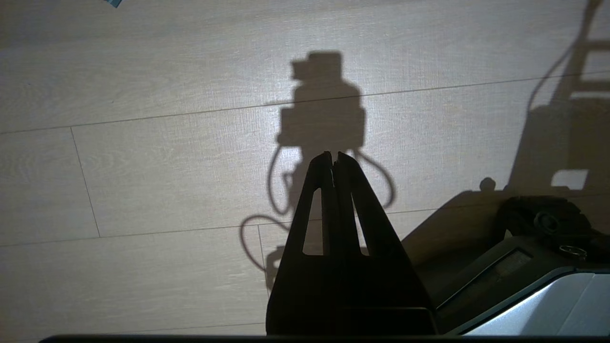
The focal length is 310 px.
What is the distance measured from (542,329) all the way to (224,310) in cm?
48.6

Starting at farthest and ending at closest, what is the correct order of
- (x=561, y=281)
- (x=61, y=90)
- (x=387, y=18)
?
(x=61, y=90) → (x=387, y=18) → (x=561, y=281)

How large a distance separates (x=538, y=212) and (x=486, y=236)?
122 mm

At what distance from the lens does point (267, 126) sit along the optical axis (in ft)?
1.62

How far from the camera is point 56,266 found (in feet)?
1.86

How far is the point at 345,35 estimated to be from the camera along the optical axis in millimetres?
461

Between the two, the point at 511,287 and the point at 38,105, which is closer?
the point at 511,287

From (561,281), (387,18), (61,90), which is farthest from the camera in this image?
(61,90)

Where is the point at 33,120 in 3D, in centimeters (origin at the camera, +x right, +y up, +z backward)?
(-44.7, 9.2, -50.3)

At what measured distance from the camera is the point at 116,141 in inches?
19.94

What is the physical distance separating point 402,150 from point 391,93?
9.2cm

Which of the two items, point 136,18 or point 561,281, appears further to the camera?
point 136,18

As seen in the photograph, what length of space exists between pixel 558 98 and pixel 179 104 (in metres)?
0.59

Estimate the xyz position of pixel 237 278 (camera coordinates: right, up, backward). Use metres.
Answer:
(-0.123, -0.184, -0.561)

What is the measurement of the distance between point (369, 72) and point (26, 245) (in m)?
0.68

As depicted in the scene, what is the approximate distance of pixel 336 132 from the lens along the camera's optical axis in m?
0.49

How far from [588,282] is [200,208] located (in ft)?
1.65

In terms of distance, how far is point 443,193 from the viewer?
1.686 ft

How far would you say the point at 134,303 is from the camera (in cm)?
58.2

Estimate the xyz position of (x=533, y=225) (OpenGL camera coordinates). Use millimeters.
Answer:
(308, -65, -417)

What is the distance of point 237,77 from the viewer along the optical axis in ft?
1.57

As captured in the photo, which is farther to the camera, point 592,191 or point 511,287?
point 592,191

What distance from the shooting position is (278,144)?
1.646ft
